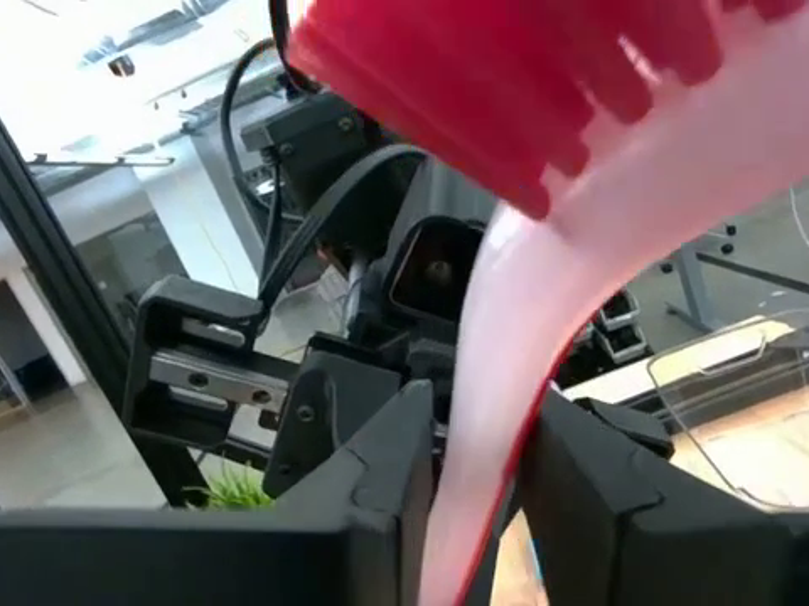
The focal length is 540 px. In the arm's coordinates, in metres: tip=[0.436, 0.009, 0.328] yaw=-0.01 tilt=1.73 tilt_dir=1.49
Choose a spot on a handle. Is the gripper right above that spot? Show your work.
Handle: pixel (477, 423)
Spot straight below the gripper: below the picture
Offset right in the picture ≈ 0.001 m
Offset up in the picture ≈ -0.021 m, after correcting for the viewing angle (in raw pixels, the point is above the landing spot)
Picture right, in the arm's axes = (cos(yaw), sin(yaw)) = (cos(-0.01), sin(-0.01)) = (1.000, -0.010)
Picture up, in the arm's axes = (-sin(yaw), cos(yaw)) = (0.010, 1.000)
Move = offset right × picture right + offset up × picture up = 0.001 × (1.000, -0.010) + (-0.021) × (0.010, 1.000) = (0.001, -0.021) m
Target = tip + move = (0.436, 0.009) + (0.001, -0.021) = (0.437, -0.012) m
Length of the move = √(0.001² + (-0.021)²) = 0.021 m
Lined up (within 0.02 m)? 0.021 ≥ 0.02, so no
